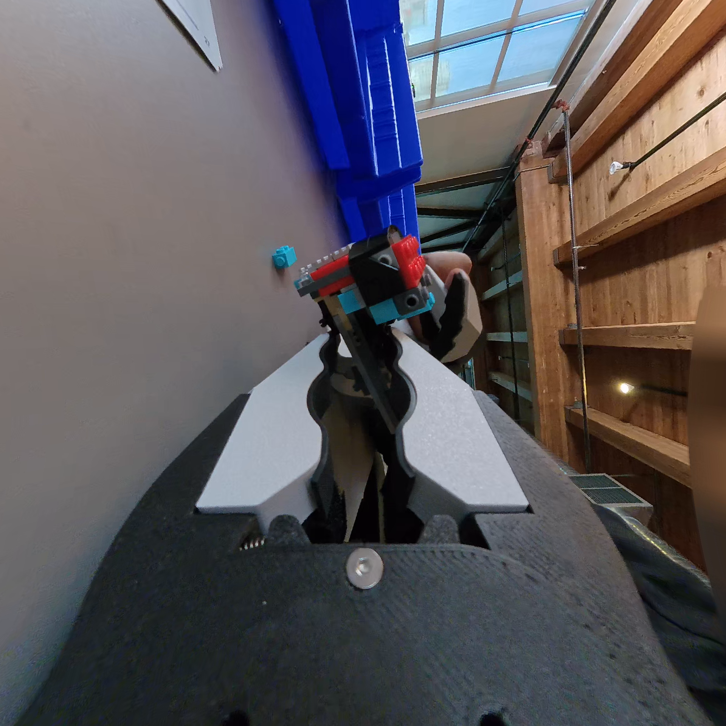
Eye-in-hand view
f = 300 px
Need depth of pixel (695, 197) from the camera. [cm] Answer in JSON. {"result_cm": 242.0}
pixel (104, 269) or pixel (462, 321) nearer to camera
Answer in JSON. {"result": "pixel (104, 269)"}
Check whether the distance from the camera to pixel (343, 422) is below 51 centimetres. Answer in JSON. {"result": true}
